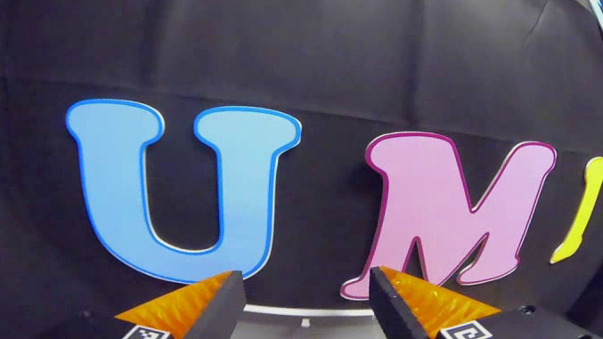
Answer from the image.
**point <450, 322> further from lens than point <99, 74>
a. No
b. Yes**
a

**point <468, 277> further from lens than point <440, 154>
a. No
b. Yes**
b

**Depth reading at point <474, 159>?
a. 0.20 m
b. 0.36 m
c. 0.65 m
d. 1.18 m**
b

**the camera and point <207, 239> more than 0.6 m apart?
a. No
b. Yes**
a

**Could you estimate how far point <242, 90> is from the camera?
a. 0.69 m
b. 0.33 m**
b

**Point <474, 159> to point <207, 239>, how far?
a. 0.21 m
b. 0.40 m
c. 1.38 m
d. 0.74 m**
b

